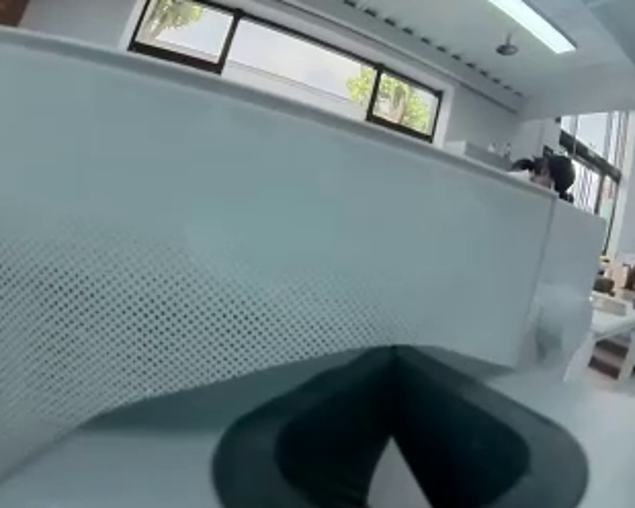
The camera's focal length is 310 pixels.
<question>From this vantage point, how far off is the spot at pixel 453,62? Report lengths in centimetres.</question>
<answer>About 289 centimeters.</answer>
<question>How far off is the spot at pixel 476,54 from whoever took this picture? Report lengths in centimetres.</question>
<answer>About 265 centimeters.</answer>
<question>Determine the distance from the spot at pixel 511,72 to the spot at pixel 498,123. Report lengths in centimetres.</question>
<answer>About 76 centimeters.</answer>
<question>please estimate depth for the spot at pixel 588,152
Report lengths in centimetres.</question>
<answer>About 297 centimeters.</answer>
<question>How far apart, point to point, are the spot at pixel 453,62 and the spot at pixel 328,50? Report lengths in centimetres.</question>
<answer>About 148 centimeters.</answer>
